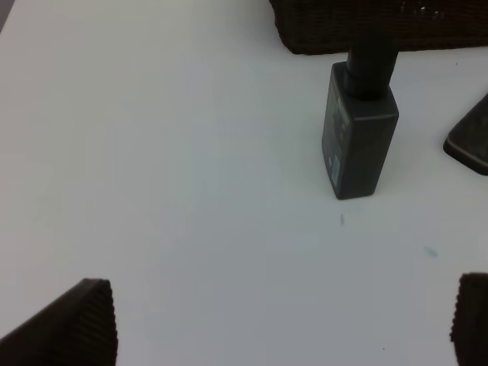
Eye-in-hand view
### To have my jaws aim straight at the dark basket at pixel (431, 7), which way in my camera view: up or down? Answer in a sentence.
From the wrist cam's viewpoint, getting the tool on the dark basket at pixel (431, 7) means going up.

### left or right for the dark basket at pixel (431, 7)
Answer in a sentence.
Relative to my fingers, the dark basket at pixel (431, 7) is on my right.

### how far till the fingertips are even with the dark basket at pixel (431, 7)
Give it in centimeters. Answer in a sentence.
The forward offset of the dark basket at pixel (431, 7) from the gripper's fingertips along the approach axis is 38.4 cm.

